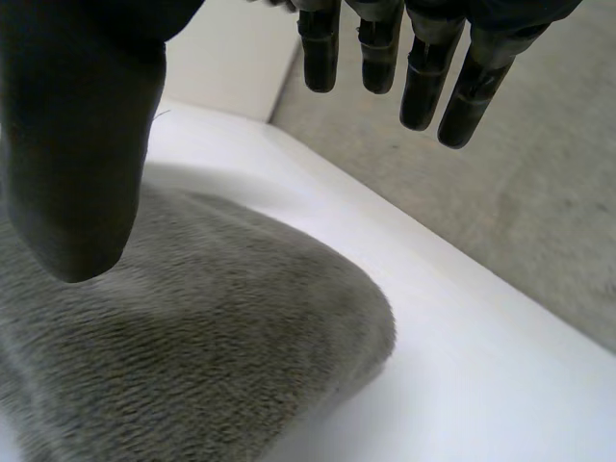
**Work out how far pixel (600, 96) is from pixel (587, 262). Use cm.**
23.8 centimetres

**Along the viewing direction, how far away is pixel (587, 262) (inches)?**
21.6 inches

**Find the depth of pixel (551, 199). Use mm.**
575 millimetres

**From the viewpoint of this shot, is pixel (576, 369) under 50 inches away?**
yes

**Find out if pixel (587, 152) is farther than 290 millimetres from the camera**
yes

